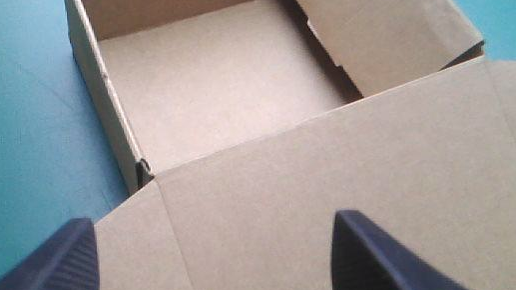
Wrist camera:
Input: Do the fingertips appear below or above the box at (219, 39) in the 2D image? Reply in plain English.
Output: The fingertips appear below the box at (219, 39) in the 2D image.
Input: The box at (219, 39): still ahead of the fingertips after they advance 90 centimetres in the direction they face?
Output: no
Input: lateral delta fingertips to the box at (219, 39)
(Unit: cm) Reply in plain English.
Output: The side-to-side move that centers the gripper on the box at (219, 39) is 1.1 centimetres right.
